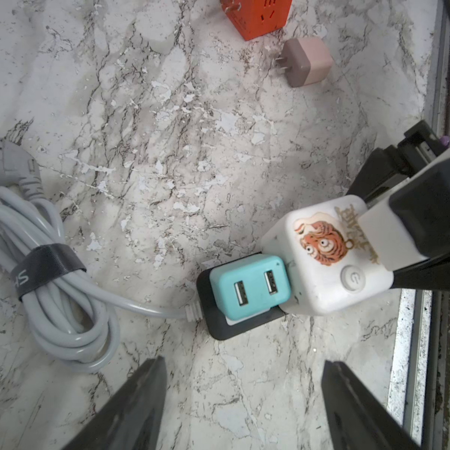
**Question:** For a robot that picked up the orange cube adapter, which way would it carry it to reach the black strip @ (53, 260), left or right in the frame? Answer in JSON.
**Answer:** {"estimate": "left"}

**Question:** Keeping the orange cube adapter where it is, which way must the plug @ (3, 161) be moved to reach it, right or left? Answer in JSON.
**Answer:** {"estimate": "right"}

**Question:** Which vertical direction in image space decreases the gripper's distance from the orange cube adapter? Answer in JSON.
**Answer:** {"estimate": "up"}

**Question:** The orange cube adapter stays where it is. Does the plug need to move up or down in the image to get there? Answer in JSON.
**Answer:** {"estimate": "up"}

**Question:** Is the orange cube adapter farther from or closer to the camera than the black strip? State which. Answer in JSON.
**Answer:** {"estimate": "farther"}

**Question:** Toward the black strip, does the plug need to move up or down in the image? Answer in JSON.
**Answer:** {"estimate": "down"}

